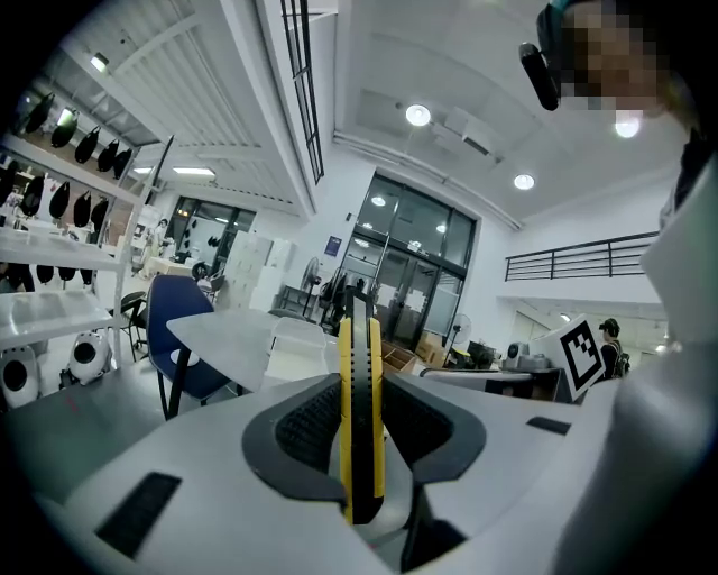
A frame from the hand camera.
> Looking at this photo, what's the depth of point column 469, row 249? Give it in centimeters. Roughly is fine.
Approximately 457 centimeters.
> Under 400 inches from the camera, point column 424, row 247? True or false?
True.
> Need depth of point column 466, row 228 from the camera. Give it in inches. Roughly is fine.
Approximately 183 inches.
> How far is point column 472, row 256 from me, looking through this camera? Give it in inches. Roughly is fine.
Approximately 172 inches.
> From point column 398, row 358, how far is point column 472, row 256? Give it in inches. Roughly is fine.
Approximately 197 inches.
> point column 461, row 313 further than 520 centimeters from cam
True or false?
False.
